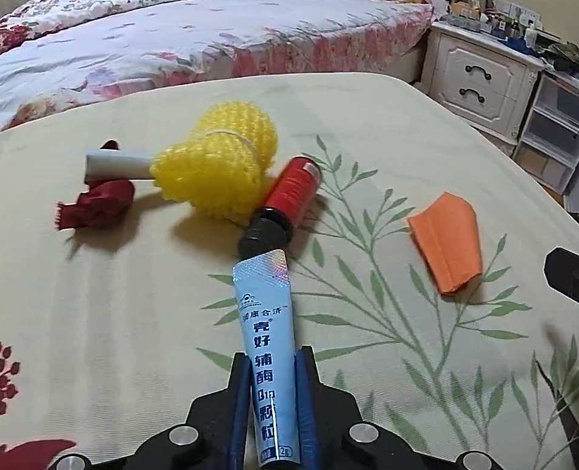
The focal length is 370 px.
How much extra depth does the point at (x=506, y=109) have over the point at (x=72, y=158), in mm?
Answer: About 1166 millimeters
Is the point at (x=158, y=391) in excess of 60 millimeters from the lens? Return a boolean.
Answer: True
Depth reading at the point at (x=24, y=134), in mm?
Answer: About 285 millimeters
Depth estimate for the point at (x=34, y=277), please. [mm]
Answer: About 163 millimeters
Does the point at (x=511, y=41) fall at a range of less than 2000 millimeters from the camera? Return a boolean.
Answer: True
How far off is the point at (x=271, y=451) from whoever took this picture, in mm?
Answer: About 94 millimeters
